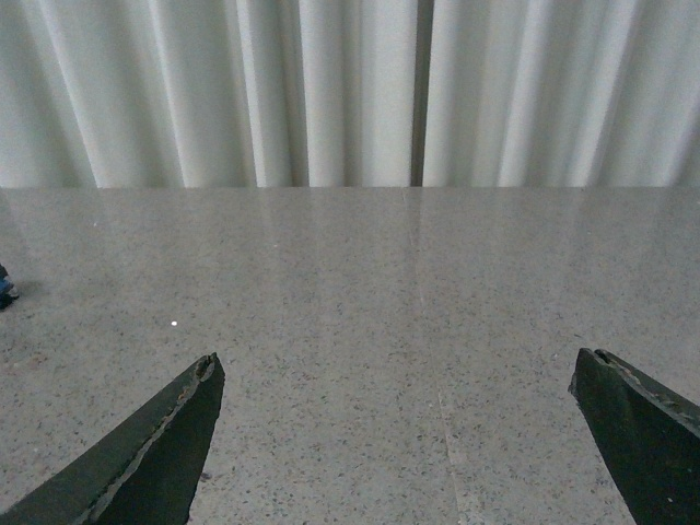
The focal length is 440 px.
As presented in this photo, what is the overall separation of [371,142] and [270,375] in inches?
17.81

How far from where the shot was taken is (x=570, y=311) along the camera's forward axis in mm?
392

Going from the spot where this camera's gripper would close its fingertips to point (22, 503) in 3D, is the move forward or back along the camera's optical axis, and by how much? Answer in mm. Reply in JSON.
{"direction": "back", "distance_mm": 41}

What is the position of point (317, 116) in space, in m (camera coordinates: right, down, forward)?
(-0.048, -0.222, 0.638)

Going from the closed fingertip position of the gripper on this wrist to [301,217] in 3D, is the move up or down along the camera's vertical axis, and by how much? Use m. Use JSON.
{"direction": "up", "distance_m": 0.089}

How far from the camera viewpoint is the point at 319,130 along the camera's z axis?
0.649 metres

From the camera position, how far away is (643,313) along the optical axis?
0.389m

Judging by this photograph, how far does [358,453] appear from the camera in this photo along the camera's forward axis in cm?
26.5

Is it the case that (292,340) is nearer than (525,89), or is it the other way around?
(292,340)

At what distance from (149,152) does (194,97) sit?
0.134 meters

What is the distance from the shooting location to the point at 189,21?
1.948 feet

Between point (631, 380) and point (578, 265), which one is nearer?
point (631, 380)

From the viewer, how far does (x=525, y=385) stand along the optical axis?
31.3 cm

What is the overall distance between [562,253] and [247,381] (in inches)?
14.51

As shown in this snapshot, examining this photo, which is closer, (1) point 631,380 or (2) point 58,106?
(1) point 631,380

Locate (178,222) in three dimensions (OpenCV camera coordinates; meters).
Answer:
(-0.223, -0.059, 0.564)

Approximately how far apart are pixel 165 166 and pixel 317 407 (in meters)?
0.576

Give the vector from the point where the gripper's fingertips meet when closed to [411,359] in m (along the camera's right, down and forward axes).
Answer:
(0.040, 0.049, 0.237)

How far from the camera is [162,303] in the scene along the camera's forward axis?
1.329ft

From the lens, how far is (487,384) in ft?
1.032

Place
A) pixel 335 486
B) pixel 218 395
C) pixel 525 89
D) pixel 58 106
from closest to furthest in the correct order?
pixel 218 395 → pixel 335 486 → pixel 525 89 → pixel 58 106

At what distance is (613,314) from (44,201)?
74.0cm

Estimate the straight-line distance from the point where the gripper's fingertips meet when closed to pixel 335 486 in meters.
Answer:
0.179

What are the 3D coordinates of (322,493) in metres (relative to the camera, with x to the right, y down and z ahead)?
(-0.016, 0.127, 0.243)

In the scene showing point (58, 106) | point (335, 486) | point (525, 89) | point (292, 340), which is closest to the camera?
point (335, 486)

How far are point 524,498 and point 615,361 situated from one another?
189 millimetres

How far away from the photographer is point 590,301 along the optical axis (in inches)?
15.96
